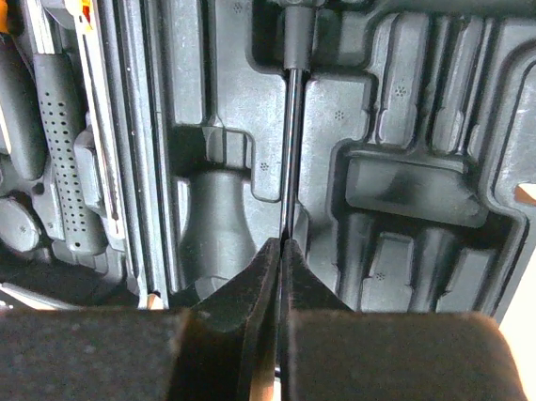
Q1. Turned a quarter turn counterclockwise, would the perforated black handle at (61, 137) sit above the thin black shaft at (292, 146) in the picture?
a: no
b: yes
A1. a: no

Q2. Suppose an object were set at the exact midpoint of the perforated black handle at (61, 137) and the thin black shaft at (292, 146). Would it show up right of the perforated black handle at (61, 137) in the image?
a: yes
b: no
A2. a: yes

